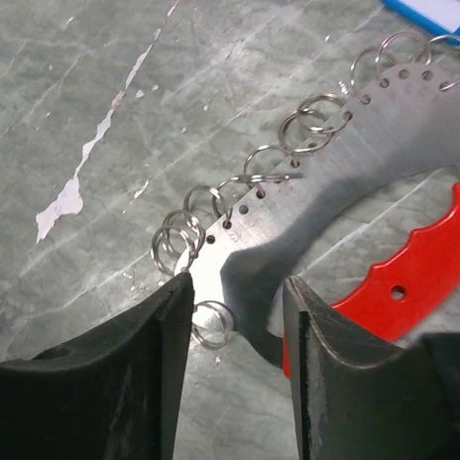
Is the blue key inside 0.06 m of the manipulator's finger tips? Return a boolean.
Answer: False
